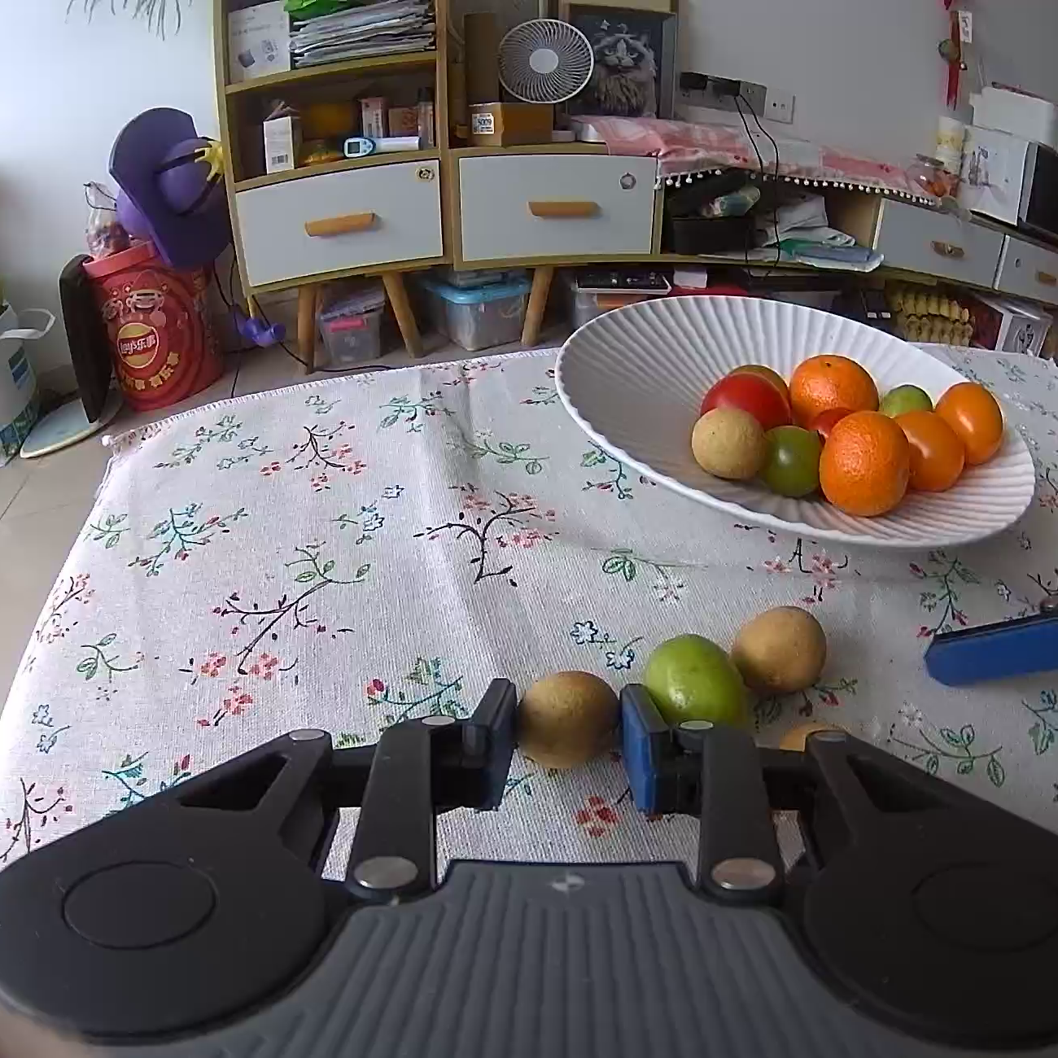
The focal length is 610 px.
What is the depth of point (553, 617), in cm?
19.1
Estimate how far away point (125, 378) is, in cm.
93.8
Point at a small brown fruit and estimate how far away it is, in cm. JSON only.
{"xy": [569, 719], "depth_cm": 14.2}
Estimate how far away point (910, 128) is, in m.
1.104
